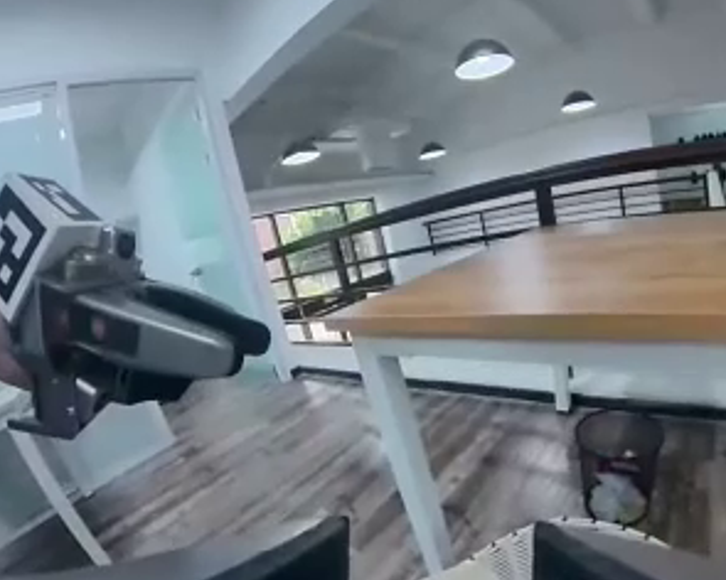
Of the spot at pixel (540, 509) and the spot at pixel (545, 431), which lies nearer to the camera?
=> The spot at pixel (540, 509) is the nearer one.
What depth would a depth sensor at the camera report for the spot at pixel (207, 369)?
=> The camera is 20.7 cm from the spot at pixel (207, 369).
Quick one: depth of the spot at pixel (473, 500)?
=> 101.6 cm, roughly.
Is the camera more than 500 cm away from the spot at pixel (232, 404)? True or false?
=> False
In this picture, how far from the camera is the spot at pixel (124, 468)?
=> About 197.9 cm from the camera.
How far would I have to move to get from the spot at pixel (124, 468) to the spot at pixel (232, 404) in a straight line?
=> Just about 86.1 cm.
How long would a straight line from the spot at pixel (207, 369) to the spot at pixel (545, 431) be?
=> My estimate is 138.6 cm.
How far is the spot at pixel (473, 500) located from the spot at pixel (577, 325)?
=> Roughly 94.9 cm.
